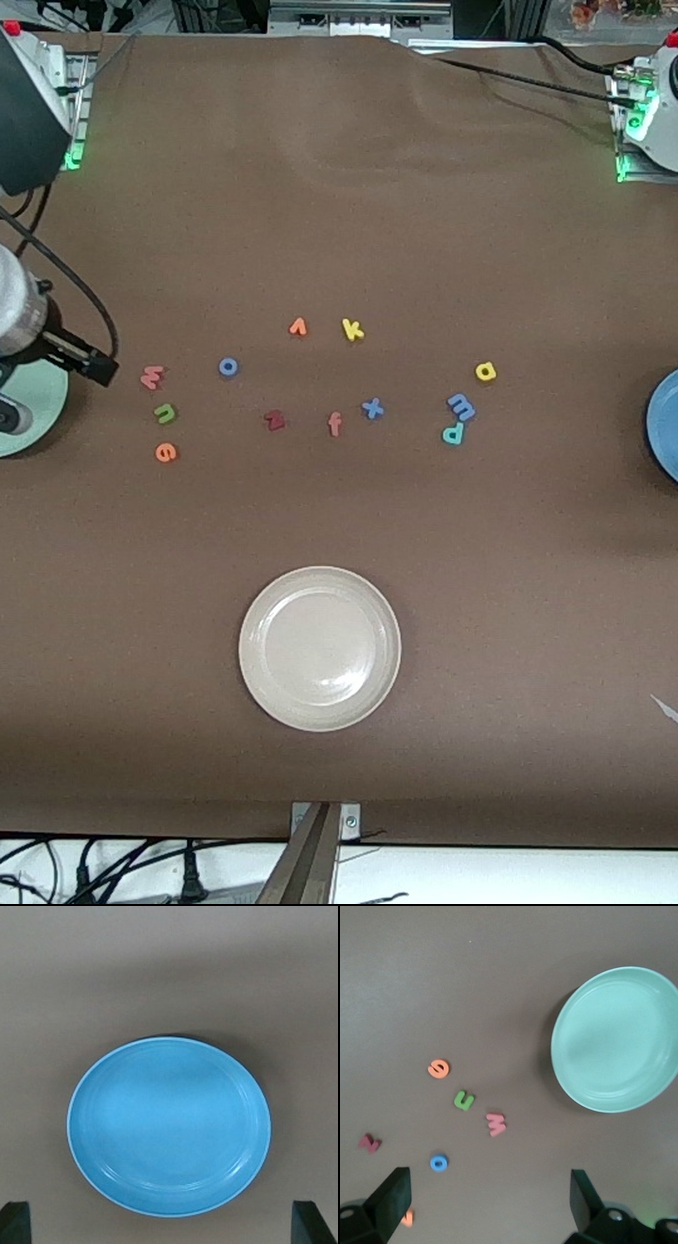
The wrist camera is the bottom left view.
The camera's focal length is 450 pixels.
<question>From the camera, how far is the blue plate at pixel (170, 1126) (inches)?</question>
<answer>about 18.1 in</answer>
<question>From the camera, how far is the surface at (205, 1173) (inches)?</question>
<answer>about 18.7 in</answer>
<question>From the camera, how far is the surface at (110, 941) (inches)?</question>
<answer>about 15.7 in</answer>
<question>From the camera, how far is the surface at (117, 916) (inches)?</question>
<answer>about 15.3 in</answer>
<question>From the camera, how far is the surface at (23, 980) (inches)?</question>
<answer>about 16.3 in</answer>
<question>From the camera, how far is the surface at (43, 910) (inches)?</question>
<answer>about 15.4 in</answer>
